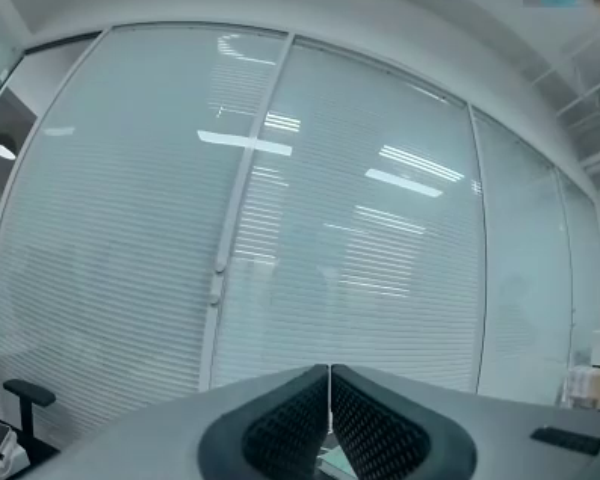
> Depth-wise, how much farther is the surface at <478, 132> than the surface at <195, 313> (cm)?
Estimated 36.0cm.
> Depth-wise, how much farther is the surface at <467, 186> than the surface at <238, 353> (cm)?
Estimated 26.9cm.
> If I'm looking through this camera, how far away is the surface at <201, 221> (cm)?
Estimated at 72.3cm.
> is the camera less than 40cm away from the surface at <528, 347>
nope
> From the camera's point of view, is the surface at <170, 92> more than 50cm away?
yep
